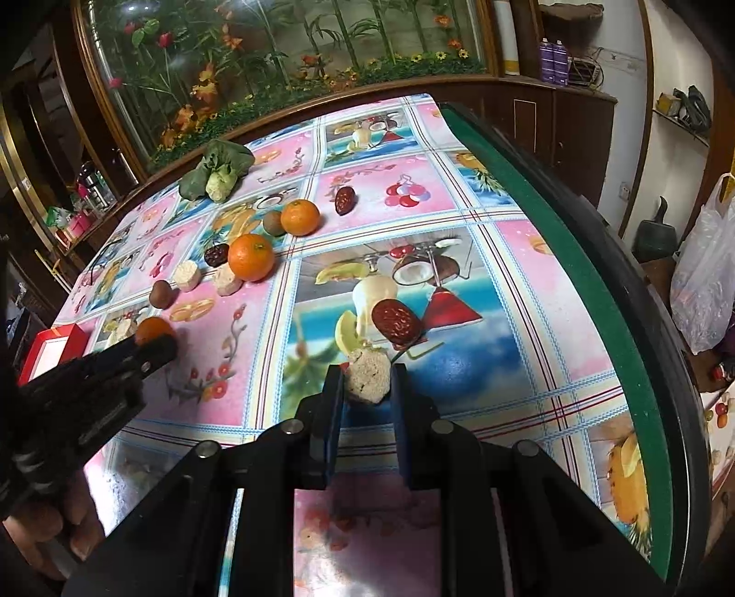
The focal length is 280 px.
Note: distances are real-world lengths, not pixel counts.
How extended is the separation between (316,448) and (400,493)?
5.3cm

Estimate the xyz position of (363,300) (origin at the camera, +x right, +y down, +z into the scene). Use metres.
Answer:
(-0.001, -0.001, 0.163)

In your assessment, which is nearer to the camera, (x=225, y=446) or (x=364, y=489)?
(x=364, y=489)

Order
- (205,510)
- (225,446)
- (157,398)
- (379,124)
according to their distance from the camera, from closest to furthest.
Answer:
(205,510), (225,446), (157,398), (379,124)

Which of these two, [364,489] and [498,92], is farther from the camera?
[498,92]

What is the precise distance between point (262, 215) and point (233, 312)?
5.09 inches

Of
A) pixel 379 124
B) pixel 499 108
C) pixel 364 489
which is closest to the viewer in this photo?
pixel 364 489

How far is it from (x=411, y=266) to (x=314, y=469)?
0.441ft

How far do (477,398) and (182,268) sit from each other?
0.25 meters

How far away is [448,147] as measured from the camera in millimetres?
285

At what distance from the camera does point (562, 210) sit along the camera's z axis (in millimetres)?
169

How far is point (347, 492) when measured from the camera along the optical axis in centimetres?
9.8

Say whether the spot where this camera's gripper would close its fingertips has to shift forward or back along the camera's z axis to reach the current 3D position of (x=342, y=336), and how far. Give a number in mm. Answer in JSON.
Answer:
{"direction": "forward", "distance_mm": 21}

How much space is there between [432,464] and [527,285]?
121 mm

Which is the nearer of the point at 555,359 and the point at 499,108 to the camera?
the point at 555,359

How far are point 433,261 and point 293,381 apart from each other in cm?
10.7

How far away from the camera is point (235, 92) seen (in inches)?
34.74

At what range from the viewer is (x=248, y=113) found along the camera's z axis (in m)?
0.96

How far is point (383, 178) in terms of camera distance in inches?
10.14

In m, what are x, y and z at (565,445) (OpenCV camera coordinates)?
(0.084, 0.060, 0.085)

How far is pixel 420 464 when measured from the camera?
6.2 centimetres

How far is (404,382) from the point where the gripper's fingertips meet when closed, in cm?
3.5

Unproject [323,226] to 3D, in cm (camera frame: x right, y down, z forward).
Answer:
(-3.3, -6.3, 22.4)

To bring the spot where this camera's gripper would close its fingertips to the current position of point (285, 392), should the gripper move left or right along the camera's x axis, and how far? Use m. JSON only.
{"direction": "left", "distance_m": 0.041}

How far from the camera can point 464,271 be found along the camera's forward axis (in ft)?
0.52

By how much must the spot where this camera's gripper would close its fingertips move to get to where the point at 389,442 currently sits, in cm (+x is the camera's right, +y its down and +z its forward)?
(1.0, 2.2, -2.1)

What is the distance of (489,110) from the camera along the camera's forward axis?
2.966ft
